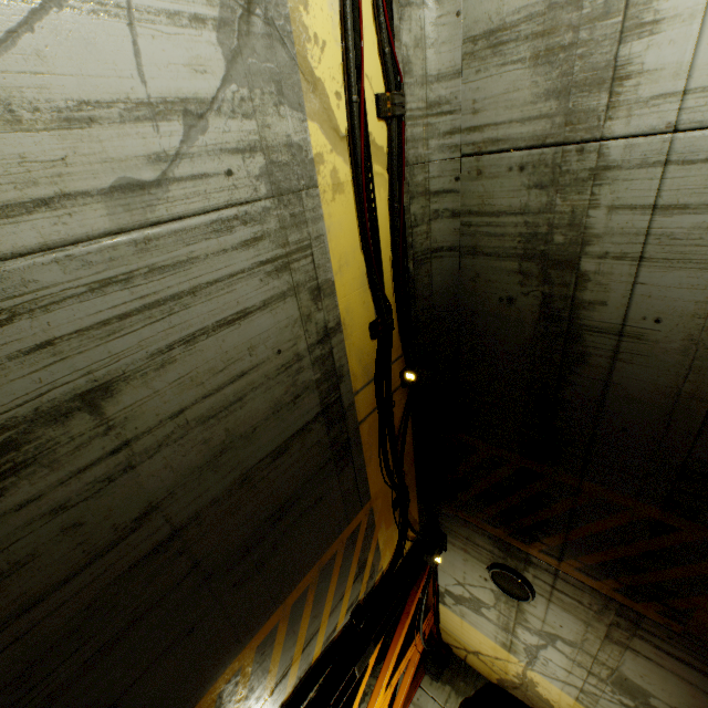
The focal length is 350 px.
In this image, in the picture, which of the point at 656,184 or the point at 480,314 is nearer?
the point at 656,184

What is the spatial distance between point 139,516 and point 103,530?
0.21 m

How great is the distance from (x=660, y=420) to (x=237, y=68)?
16.2ft

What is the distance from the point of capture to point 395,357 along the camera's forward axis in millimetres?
4500

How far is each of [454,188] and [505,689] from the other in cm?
1158

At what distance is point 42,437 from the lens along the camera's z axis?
1.89m

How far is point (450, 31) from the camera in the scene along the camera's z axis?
10.9ft

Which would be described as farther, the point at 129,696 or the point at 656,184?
the point at 656,184

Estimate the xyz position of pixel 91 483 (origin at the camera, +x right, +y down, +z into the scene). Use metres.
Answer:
(-1.58, 0.78, 2.13)

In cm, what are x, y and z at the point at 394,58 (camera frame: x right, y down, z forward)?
(36, -263, 314)

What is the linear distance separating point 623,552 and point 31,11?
23.9 ft

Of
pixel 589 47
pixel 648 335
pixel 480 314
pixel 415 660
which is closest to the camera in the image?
pixel 589 47

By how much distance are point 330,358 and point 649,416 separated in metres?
3.46

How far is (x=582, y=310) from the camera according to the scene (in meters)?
3.73

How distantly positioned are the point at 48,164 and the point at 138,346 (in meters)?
0.99

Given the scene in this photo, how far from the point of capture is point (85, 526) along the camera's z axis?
7.08ft

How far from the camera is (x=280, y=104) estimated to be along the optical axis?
2.50m

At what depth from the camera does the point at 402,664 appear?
7711 millimetres

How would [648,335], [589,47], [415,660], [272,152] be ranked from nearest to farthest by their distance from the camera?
[272,152], [589,47], [648,335], [415,660]

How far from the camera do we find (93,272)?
1.90m

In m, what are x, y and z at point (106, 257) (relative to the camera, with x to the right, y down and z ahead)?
(-1.35, -0.53, 1.93)

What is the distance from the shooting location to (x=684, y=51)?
2.53 m

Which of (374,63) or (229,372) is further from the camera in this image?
(374,63)
